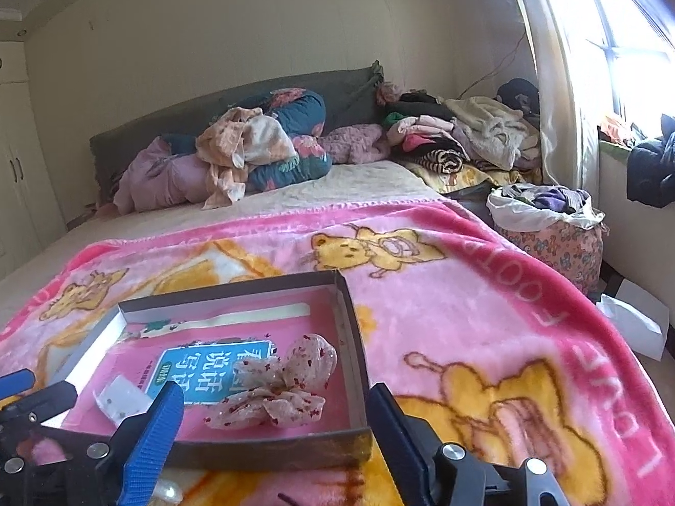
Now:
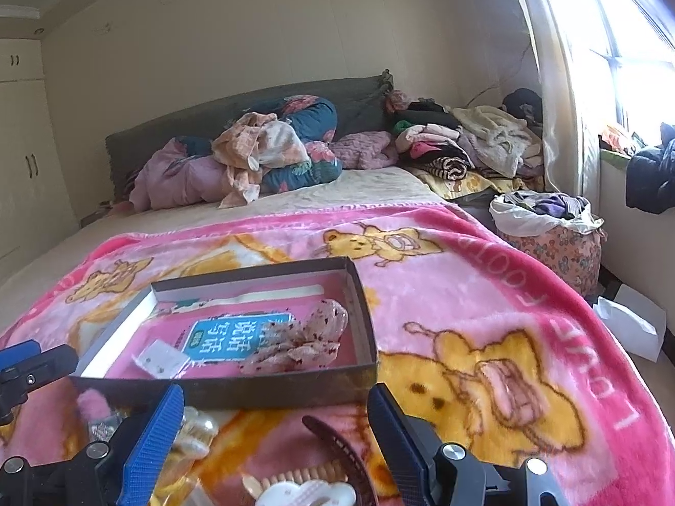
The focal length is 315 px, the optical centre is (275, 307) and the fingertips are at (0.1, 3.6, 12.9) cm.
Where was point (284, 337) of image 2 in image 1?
[260, 380]
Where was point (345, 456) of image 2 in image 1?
out of view
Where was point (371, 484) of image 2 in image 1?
out of view
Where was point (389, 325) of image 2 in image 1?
[387, 357]
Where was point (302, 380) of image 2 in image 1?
[278, 447]
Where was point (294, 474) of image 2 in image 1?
out of view
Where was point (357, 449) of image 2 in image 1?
out of view
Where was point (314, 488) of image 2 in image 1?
out of view
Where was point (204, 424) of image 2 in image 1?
[165, 492]
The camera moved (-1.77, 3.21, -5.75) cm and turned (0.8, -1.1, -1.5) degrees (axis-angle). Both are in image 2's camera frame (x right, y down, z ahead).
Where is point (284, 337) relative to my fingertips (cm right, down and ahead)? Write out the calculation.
Match in image 1: (260, 380)
Lens distortion: small
Without the rotation = (260, 380) rotated by (-0.8, 1.1, 1.5) degrees = (264, 384)
Disparity in y = 384 - 337 = 47 px
Pixels from centre = 384 - 307 = 77 px
Depth = (focal length * move down - pixels from centre * move ahead) / disparity = (315 * 3.21 - 77 * (-5.75)) / 47 = (1011.15 - (-442.75)) / 47 = 1453.9 / 47 = 30.9 cm
Right of the camera = (x - centre x) * depth / focal length = (284 - 275) * 30.9 / 315 = 0.9 cm
Down from the camera = (y - centre y) * depth / focal length = (337 - 307) * 30.9 / 315 = 2.9 cm
Offset = (right, down, depth) - fingertips = (0.9, 2.9, 30.9) - (0.1, 3.6, 12.9) = (0.8, -0.7, 18.0) cm
Is that point where the fingertips would close? no
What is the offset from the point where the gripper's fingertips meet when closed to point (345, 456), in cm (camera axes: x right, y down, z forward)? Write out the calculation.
Match in image 1: out of view, so can't triangulate
Depth ≈ 18.0 cm
Right of the camera ≈ 4.4 cm
Down from the camera ≈ 9.4 cm
Offset = (right, down, depth) - fingertips = (4.4, 9.4, 18.0) - (0.1, 3.6, 12.9) = (4.3, 5.8, 5.1) cm
Is that point where the fingertips would close? no
